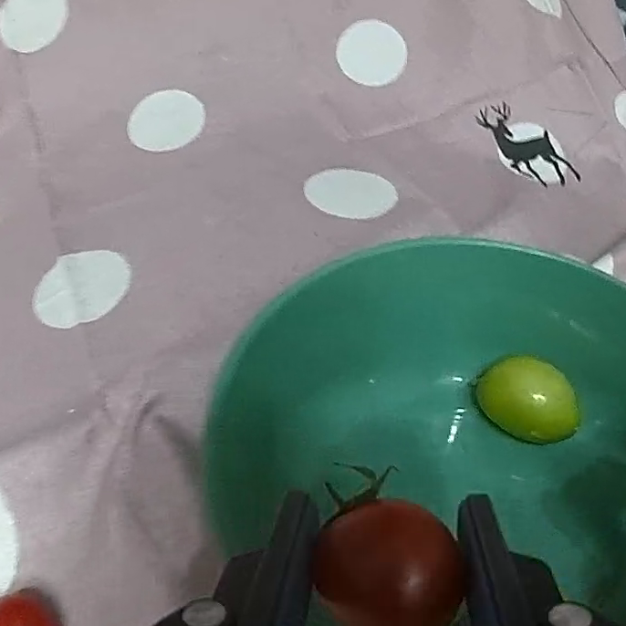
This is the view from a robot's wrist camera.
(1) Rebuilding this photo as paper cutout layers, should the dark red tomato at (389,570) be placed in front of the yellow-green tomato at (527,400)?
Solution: Yes
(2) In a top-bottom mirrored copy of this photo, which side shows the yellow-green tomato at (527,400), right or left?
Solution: Right
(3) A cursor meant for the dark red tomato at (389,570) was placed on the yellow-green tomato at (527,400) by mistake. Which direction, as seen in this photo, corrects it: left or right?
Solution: Left
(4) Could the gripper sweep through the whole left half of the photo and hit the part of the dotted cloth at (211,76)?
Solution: Yes
